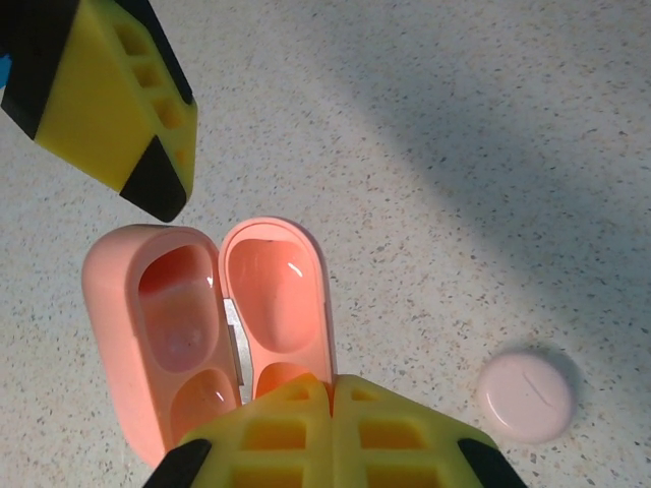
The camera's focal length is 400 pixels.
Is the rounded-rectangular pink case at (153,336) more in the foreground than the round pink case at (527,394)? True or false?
True.
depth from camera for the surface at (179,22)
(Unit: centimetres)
43.8
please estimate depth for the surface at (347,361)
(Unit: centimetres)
26.3
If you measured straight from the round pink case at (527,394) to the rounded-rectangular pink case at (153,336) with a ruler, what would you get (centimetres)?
20.8
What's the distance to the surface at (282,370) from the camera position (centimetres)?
8.5
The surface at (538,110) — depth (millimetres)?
295
